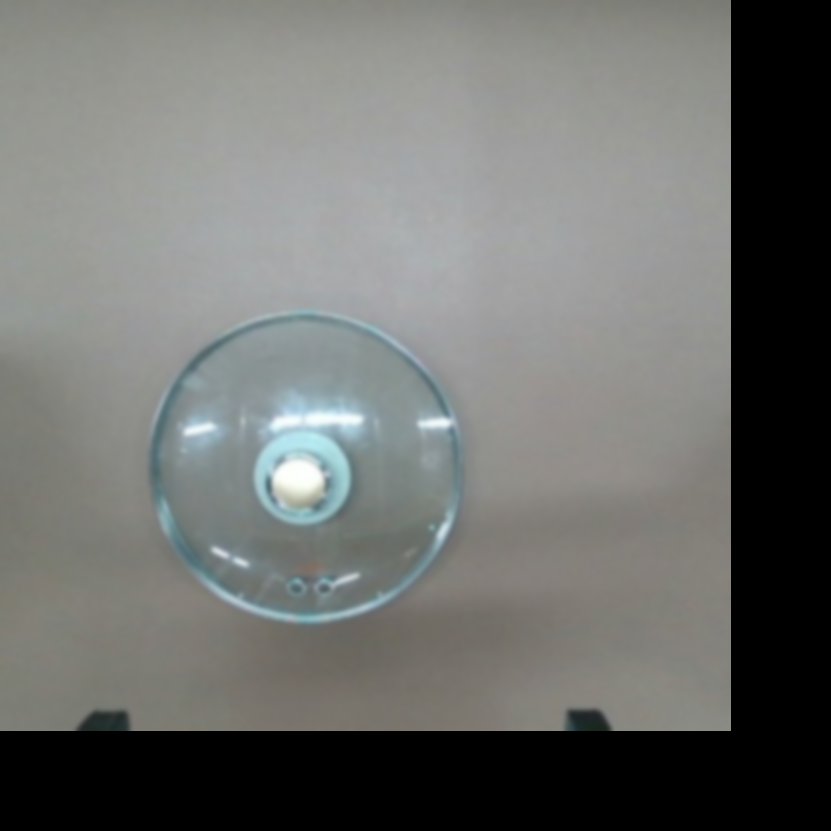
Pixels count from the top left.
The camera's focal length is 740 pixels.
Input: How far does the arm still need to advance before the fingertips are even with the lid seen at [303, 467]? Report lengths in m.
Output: 0.352 metres along the approach axis.
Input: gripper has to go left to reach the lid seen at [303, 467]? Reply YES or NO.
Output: YES.
